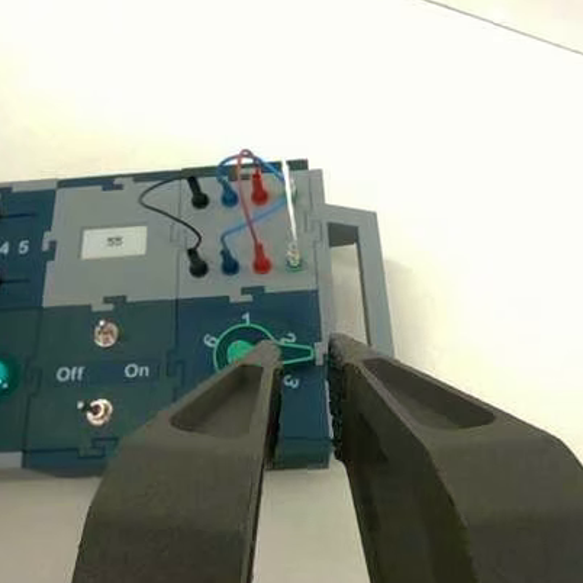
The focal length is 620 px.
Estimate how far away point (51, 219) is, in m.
0.474
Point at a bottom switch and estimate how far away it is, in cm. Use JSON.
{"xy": [96, 411], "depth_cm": 40.2}
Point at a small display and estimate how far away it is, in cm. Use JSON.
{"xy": [123, 244], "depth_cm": 46.0}
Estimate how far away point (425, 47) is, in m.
0.644
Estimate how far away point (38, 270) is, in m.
0.456
